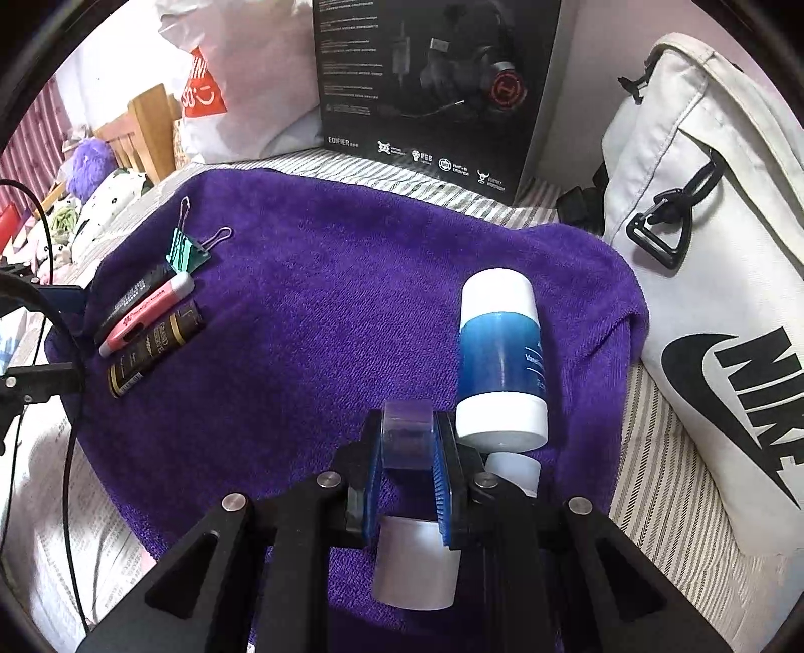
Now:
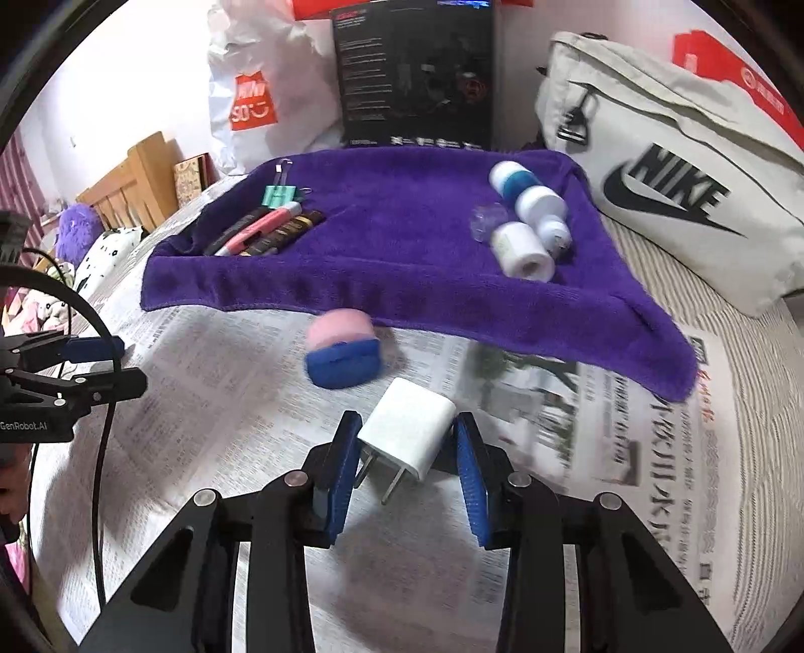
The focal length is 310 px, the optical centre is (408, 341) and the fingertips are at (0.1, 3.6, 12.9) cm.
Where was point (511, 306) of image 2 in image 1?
out of view
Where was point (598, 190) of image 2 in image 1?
[657, 350]
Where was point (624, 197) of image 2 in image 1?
[691, 384]
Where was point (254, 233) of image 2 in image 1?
[135, 326]
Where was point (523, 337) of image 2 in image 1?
out of view
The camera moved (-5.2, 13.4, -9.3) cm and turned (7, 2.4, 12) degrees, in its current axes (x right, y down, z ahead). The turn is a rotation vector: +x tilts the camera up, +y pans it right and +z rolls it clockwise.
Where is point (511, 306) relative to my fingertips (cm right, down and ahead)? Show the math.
In image 1: out of view, so can't triangulate
Depth by eye ≈ 13.1 cm
Right of the camera ≈ 4.6 cm
Down from the camera ≈ -1.5 cm
From the fingertips = (right, down, depth) - fingertips = (4.6, -1.5, 13.1) - (0.1, 3.6, 12.9) = (4.5, -5.1, 0.2) cm
Between the fingers? no
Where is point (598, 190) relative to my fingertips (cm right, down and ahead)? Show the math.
In image 1: (657, 350)
Lens distortion: too large to triangulate
Depth by eye ≈ 22.4 cm
Right of the camera ≈ 17.8 cm
Down from the camera ≈ -14.2 cm
From the fingertips = (right, down, depth) - fingertips = (17.8, -14.2, 22.4) - (0.1, 3.6, 12.9) = (17.7, -17.8, 9.5) cm
Between the fingers? no
